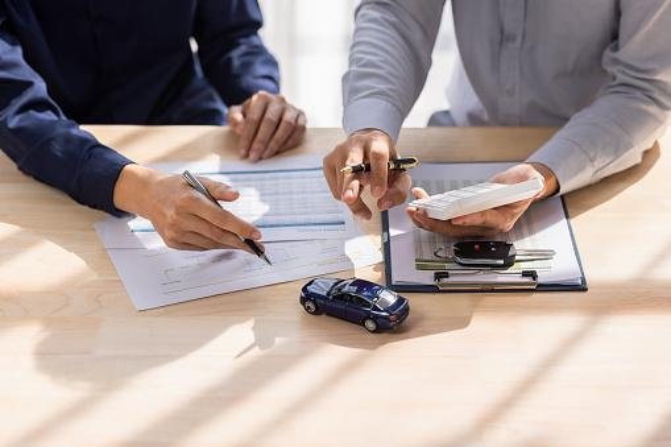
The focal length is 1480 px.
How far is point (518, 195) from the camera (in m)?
1.674
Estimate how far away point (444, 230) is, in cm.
171.2
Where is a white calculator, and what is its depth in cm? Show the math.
Position in the image: (476, 198)
Opposite edges: (411, 206), (542, 186)
Span in pixels = √((542 - 411)² + (206 - 186)²) = 133 px
Actual span ≈ 14.9 cm
Distance = focal length · actual span / span in pixels = 1480 · 14.9 / 133 = 165.8 cm
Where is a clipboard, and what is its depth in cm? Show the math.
Position in the image: (484, 284)
Opposite edges: (386, 270), (584, 278)
Span in pixels = √((584 - 386)² + (278 - 270)²) = 198 px
Actual span ≈ 21.9 cm
Distance = focal length · actual span / span in pixels = 1480 · 21.9 / 198 = 163.7 cm
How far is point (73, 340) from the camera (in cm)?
155.4
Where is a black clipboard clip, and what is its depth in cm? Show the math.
Position in the image: (484, 280)
Opposite edges: (434, 281), (537, 280)
Span in pixels = √((537 - 434)² + (281 - 280)²) = 103 px
Actual span ≈ 11.4 cm
Distance = focal length · actual span / span in pixels = 1480 · 11.4 / 103 = 163.8 cm
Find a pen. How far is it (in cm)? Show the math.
Position in the image: (214, 201)
Opposite edges: (183, 172), (270, 264)
Span in pixels = √((270 - 183)² + (264 - 172)²) = 127 px
Actual span ≈ 14.7 cm
Distance = focal length · actual span / span in pixels = 1480 · 14.7 / 127 = 171.3 cm
